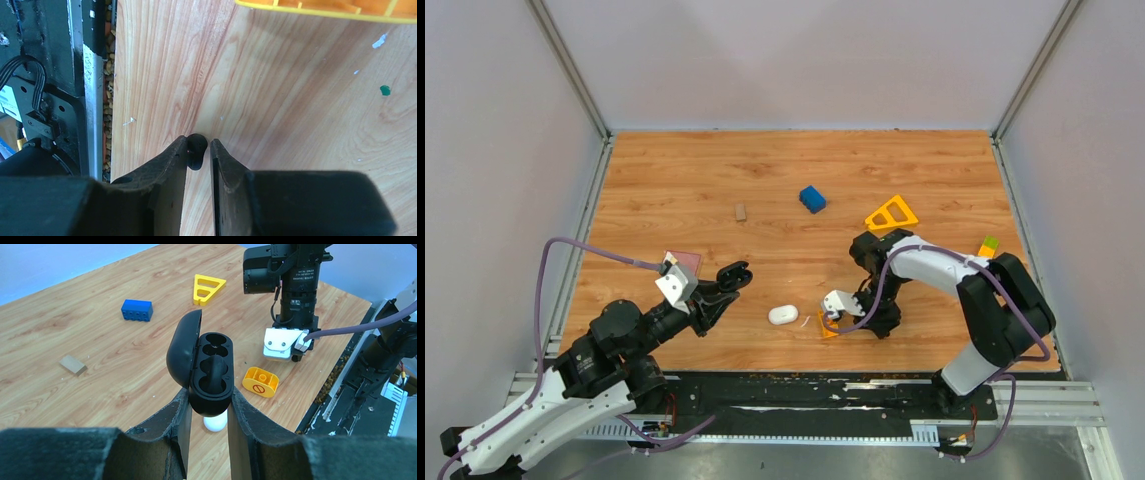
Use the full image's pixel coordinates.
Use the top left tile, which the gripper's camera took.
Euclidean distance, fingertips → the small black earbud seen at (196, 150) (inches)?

0.4

